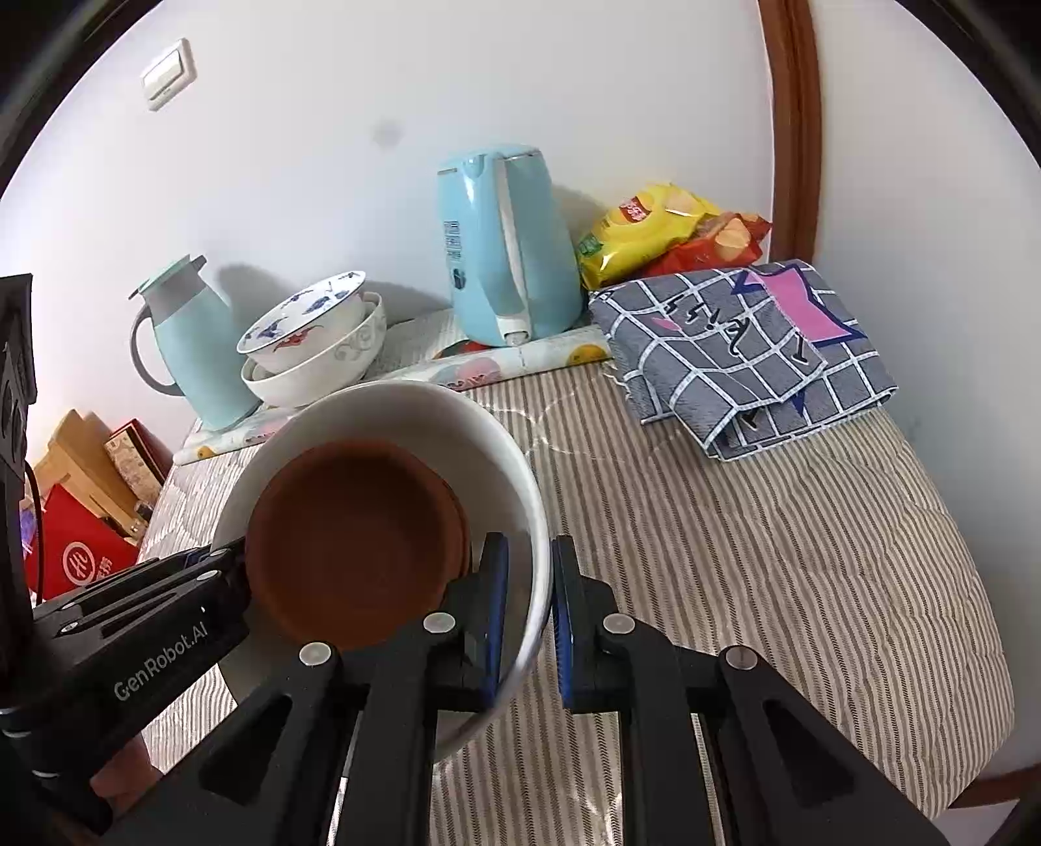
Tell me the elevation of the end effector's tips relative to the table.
Approx. 13.0 centimeters
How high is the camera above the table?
Approx. 25.0 centimeters
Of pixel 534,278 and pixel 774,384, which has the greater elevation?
Pixel 534,278
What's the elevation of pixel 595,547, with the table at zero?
Approx. 0.0 centimeters
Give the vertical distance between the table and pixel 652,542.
Approx. 0.0 centimeters
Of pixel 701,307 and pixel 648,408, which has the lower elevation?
Pixel 648,408
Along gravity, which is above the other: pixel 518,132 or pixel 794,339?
Pixel 518,132
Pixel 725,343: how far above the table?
Approx. 4.3 centimeters
